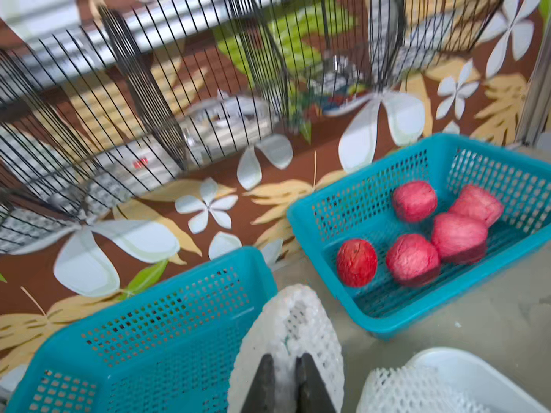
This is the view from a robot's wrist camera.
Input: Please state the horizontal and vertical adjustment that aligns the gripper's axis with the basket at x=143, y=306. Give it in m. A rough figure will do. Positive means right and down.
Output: [-0.22, 0.20]
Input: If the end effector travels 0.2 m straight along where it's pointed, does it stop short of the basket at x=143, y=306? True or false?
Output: True
